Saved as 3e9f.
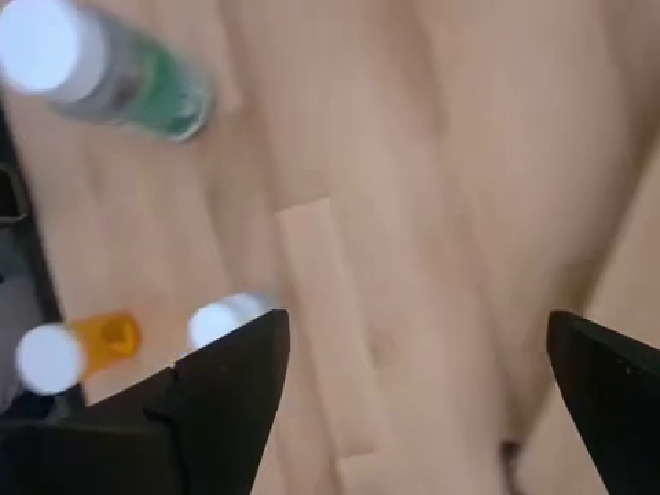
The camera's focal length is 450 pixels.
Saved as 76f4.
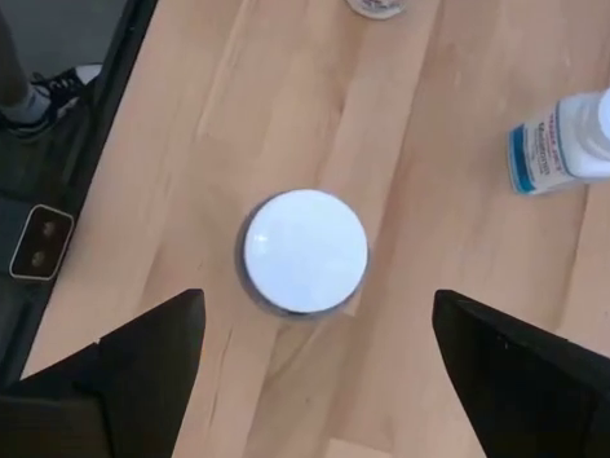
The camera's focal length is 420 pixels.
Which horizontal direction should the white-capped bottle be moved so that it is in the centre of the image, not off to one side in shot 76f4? Left
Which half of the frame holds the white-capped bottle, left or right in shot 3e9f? Left
